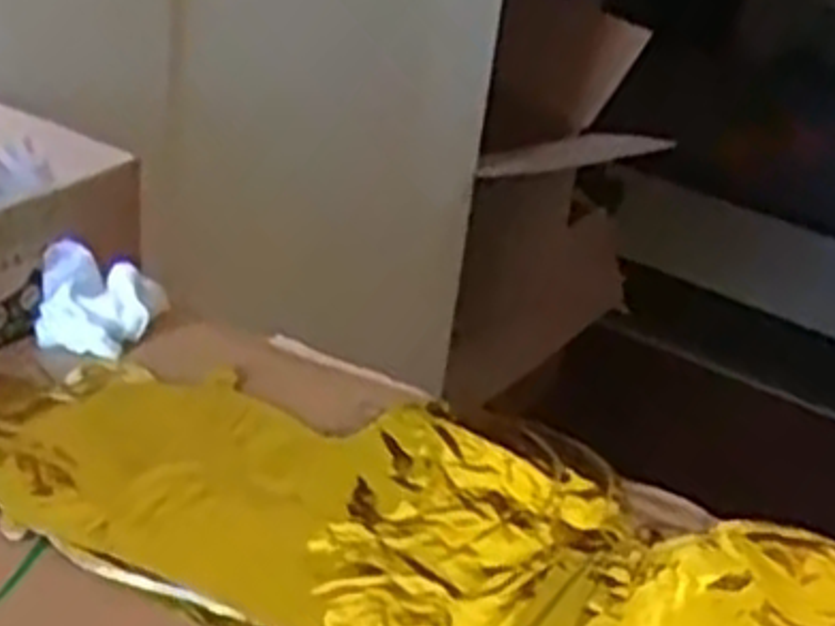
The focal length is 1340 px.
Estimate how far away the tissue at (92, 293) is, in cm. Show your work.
Endpoints: (38, 304), (167, 304)
Real size ≈ 6.4 cm
Apparent size = 167 - 38 = 129 px
Distance from the camera = focal length · real size / apparent size = 1340 · 6.4 / 129 = 66.5 cm
